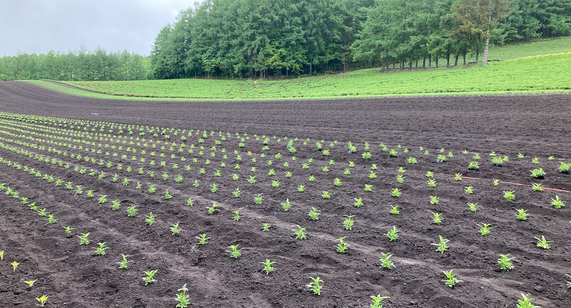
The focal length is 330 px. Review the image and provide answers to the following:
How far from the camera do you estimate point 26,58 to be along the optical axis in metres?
72.9

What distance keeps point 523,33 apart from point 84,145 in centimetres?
6946

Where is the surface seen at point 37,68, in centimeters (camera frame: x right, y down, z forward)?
(-5464, -1880, 7181)

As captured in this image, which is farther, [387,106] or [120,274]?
[387,106]

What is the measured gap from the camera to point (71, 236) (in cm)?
510

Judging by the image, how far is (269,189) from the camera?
687cm

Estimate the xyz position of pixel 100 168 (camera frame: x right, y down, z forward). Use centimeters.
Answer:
(-511, 41, 902)

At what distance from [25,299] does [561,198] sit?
7832 millimetres

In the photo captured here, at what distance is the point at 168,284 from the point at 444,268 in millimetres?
3262

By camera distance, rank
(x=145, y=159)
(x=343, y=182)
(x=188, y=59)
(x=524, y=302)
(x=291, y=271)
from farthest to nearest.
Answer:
1. (x=188, y=59)
2. (x=145, y=159)
3. (x=343, y=182)
4. (x=291, y=271)
5. (x=524, y=302)

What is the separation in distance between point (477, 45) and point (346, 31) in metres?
22.7

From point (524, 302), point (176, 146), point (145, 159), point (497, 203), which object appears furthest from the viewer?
point (176, 146)

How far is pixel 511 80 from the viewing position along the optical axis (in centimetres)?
2198

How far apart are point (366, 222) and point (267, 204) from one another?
1.86m

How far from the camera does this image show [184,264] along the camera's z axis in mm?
4250

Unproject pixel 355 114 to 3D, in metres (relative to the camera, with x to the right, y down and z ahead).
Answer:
(3.54, -1.98, 16.39)

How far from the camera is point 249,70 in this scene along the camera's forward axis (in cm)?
5612

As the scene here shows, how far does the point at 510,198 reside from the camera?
5.58 metres

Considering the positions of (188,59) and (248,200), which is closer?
(248,200)

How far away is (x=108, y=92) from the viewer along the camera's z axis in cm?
4131

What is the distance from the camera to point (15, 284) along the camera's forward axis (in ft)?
12.8

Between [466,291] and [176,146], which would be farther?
[176,146]

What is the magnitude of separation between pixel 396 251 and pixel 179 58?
2603 inches
